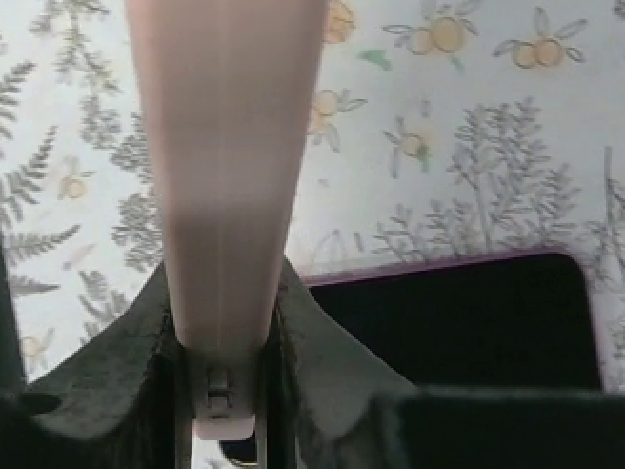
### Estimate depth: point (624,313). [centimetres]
28.9cm from the camera.

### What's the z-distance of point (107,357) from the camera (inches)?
Its depth is about 3.5in.

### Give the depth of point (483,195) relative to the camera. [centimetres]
Estimated at 28.8cm.

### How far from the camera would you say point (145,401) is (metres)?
Maybe 0.076m.

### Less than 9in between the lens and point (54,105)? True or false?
False.

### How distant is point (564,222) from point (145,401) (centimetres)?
That's roughly 23.8cm.

